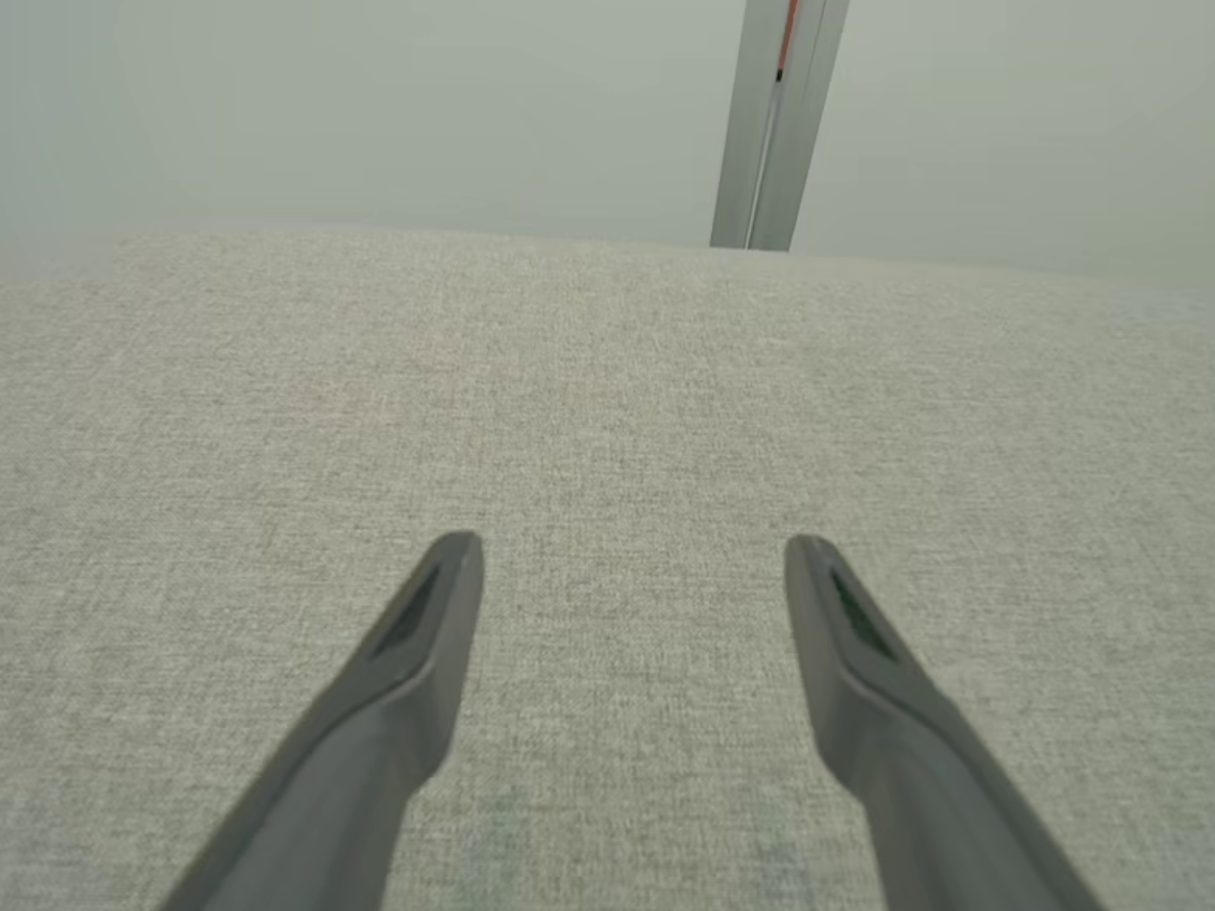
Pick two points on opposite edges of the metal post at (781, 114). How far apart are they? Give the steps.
Actual size ≈ 7.2 cm
Endpoints: (730, 107), (819, 120)
Size in pixels = √((819 - 730)² + (120 - 107)²) = 90 px
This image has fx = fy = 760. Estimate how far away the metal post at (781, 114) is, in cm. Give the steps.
Distance = focal length · actual size / size in pixels = 760 · 7.2 / 90 = 60.8 cm
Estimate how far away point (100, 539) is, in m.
0.180
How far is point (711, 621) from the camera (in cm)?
17.1
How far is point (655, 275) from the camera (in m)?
0.314
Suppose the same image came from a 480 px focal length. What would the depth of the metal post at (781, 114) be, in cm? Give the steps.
Distance = focal length · actual size / size in pixels = 480 · 7.2 / 90 = 38.4 cm
